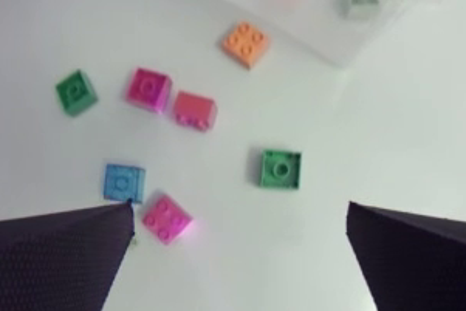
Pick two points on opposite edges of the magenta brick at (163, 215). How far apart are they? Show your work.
Real span ≈ 3.2 cm
Endpoints: (153, 205), (180, 233)
Span in pixels = √((180 - 153)² + (233 - 205)²) = 39 px
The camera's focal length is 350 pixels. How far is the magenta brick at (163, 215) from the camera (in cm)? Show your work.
Depth = focal length × real span / span in pixels = 350 × 3.2 / 39 = 28.7 cm
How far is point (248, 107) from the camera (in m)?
0.319
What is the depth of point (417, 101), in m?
0.315
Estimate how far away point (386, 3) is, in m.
0.195
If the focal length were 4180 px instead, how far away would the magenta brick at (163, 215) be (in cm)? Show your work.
Depth = focal length × real span / span in pixels = 4180 × 3.2 / 39 = 343.0 cm
